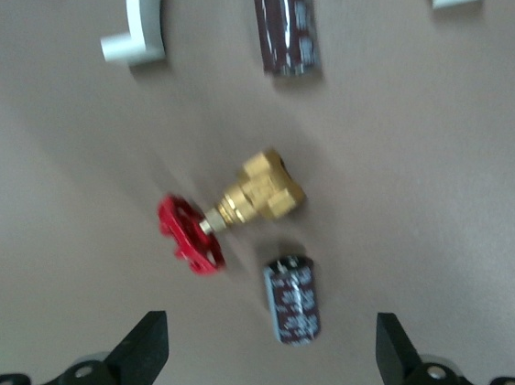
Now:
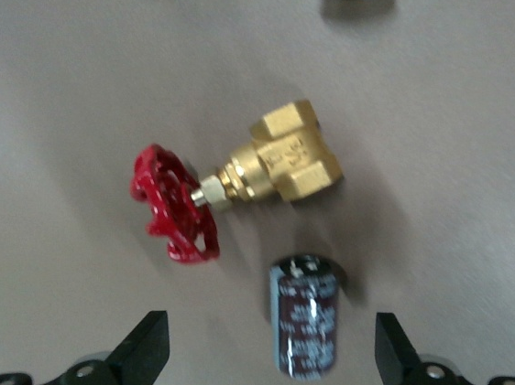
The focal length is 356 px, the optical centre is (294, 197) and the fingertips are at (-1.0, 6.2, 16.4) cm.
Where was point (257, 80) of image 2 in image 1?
[234, 137]
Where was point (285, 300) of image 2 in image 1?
[277, 290]
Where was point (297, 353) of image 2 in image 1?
[291, 326]
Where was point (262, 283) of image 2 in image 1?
[258, 279]
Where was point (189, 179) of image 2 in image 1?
[196, 214]
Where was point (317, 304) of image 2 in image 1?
[300, 289]
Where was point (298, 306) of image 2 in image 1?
[286, 292]
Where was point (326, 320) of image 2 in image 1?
[308, 300]
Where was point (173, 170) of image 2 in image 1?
[184, 209]
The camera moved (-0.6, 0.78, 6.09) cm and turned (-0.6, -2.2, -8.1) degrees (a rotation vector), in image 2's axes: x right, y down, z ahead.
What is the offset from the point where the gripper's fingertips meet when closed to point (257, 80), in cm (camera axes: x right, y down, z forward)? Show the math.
Match in image 1: (234, 137)
Lens distortion: small
With the camera's turn undone = (234, 137) rotated by (0.6, 2.2, 8.1) degrees = (257, 127)
Disparity in y = 127 − 80 = 47 px
Pixels from centre = 127 − 197 = -70 px
Depth = (focal length × move down − pixels from centre × move ahead) ÷ disparity = (356 × 0.78 − (-70) × 6.09) ÷ 47 = (277.68 − (-426.3)) ÷ 47 = 703.98 ÷ 47 = 15.0 cm
Right of the camera = (x − centre x) × depth ÷ focal length = (257 − 294) × 15.0 ÷ 356 = -1.6 cm
Down from the camera = (y − centre y) × depth ÷ focal length = (80 − 197) × 15.0 ÷ 356 = -4.9 cm
From the fingertips = (right, down, depth) − fingertips = (-1.6, -4.9, 15.0) − (-1.0, 6.2, 16.4) = (-0.6, -11.1, -1.4) cm
Between the fingers? no
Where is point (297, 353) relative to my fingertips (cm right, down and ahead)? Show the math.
Match in image 1: (291, 326)
Lens distortion: small
With the camera's turn undone = (291, 326) rotated by (0.6, 2.2, 8.1) degrees = (287, 321)
Disparity in y = 321 − 353 = -32 px
Pixels from centre = 321 − 197 = 124 px
Depth = (focal length × move down − pixels from centre × move ahead) ÷ disparity = (356 × 0.78 − 124 × 6.09) ÷ (-32) = (277.68 − 755.16) ÷ (-32) = -477.48 ÷ (-32) = 14.9 cm
Right of the camera = (x − centre x) × depth ÷ focal length = (297 − 294) × 14.9 ÷ 356 = 0.1 cm
Down from the camera = (y − centre y) × depth ÷ focal length = (353 − 197) × 14.9 ÷ 356 = 6.5 cm
From the fingertips = (right, down, depth) − fingertips = (0.1, 6.5, 14.9) − (-1.0, 6.2, 16.4) = (1.1, 0.3, -1.5) cm
Between the fingers? yes
